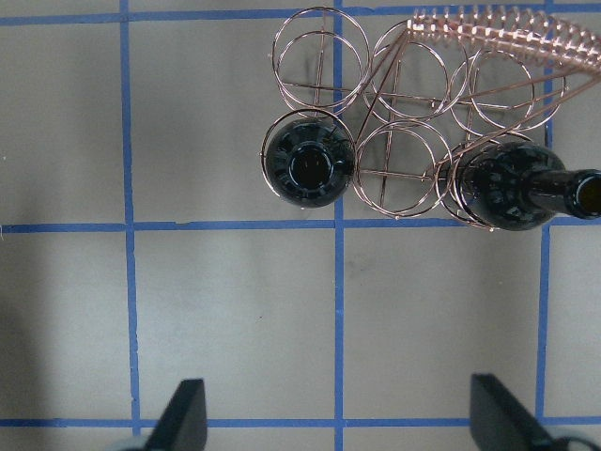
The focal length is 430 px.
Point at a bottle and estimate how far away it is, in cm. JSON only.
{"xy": [310, 157], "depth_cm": 24.3}
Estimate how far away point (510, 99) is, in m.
0.487
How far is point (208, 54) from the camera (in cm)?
49.0
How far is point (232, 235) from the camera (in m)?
0.505
